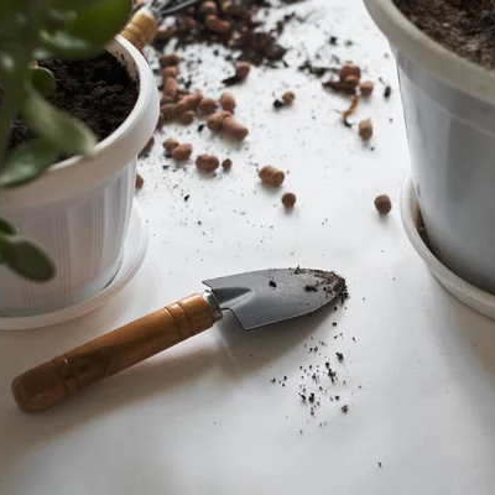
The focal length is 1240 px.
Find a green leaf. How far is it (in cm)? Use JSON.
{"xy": [57, 126], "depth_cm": 51.9}
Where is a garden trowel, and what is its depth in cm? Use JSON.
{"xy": [178, 326], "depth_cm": 68.8}
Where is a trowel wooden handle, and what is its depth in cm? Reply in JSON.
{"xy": [110, 354], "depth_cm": 67.3}
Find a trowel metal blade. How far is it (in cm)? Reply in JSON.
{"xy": [276, 293], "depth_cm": 71.6}
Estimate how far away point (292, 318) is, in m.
0.720
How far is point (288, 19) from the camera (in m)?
0.931
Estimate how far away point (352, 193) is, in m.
0.800
